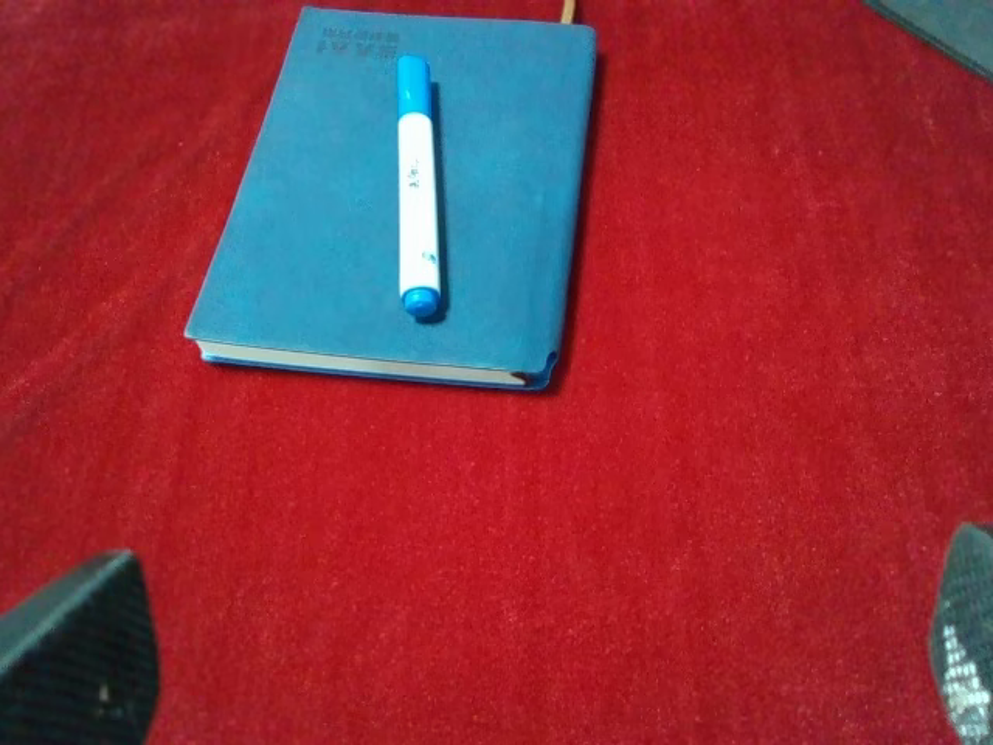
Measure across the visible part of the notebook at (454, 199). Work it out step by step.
True span ≈ 15.1 cm
Edge pixels: (244, 178), (579, 212)
Span in the image = √((579 − 244)² + (212 − 178)²) = 337 px
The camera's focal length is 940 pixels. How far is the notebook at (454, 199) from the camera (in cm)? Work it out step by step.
Depth = focal length × true span / span in the image = 940 × 15.1 / 337 = 42.1 cm
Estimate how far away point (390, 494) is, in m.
0.361
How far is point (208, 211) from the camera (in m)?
0.438
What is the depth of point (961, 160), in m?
0.441
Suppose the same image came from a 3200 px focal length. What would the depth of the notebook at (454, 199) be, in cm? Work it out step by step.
Depth = focal length × true span / span in the image = 3200 × 15.1 / 337 = 143.4 cm
